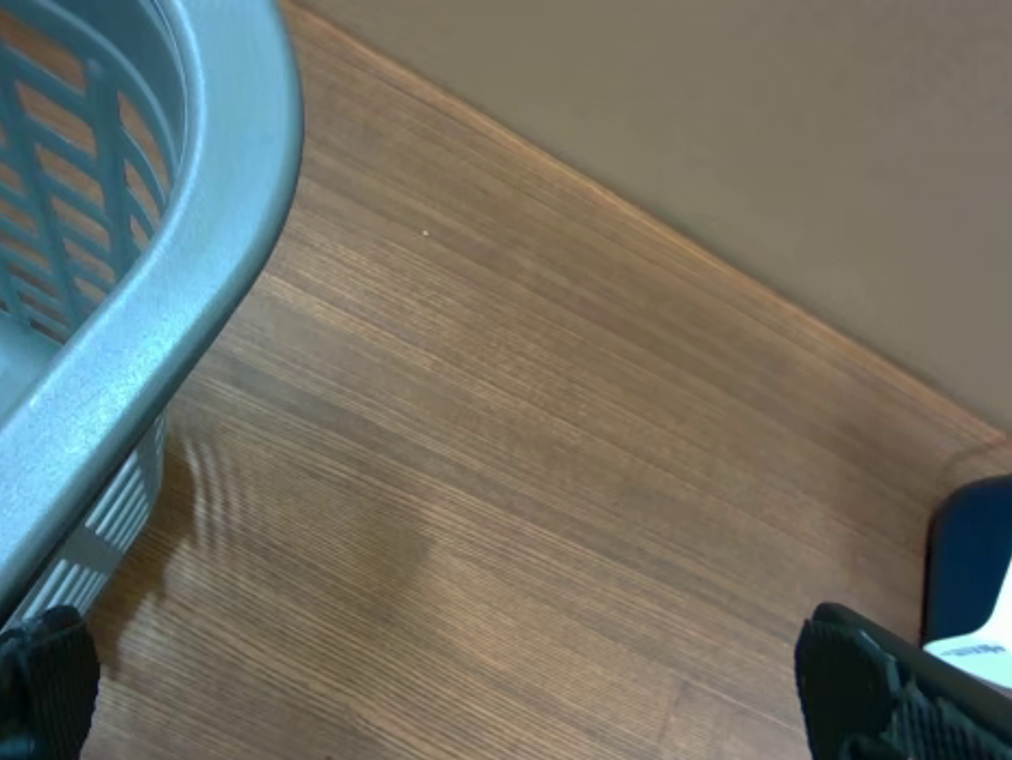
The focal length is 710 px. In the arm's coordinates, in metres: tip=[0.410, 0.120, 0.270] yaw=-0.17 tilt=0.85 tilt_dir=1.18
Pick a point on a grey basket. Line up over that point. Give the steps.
Grey basket: pixel (25, 153)
Going straight down, the gripper lands at: (305, 654)
Error right in the picture ≈ -0.104 m
Error up in the picture ≈ 0.133 m
Picture right, in the arm's axes = (cos(yaw), sin(yaw)) = (cos(-0.17), sin(-0.17)) = (0.986, -0.169)
Picture up, in the arm's axes = (-sin(yaw), cos(yaw)) = (0.169, 0.986)
Move = error right × picture right + error up × picture up = -0.104 × (0.986, -0.169) + 0.133 × (0.169, 0.986) = (-0.080, 0.149) m
Goal = tip + move = (0.410, 0.120) + (-0.080, 0.149) = (0.330, 0.269) m
Length of the move = √((-0.080)² + 0.149²) = 0.169 m
Lined up before the move (within 0.02 m)? 0.169 ≥ 0.02, so no
